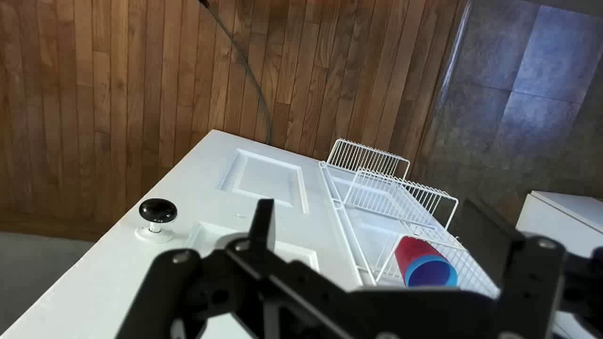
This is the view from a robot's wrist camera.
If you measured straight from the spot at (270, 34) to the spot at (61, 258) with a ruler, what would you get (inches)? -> Around 47.7 in
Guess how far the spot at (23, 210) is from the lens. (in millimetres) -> Around 1327 mm
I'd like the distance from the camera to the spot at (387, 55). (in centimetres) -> Around 121.1 cm
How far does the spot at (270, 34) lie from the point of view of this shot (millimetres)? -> Around 1169 mm
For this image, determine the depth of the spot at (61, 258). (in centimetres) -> Around 139.7 cm
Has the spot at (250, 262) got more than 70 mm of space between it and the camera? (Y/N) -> Y
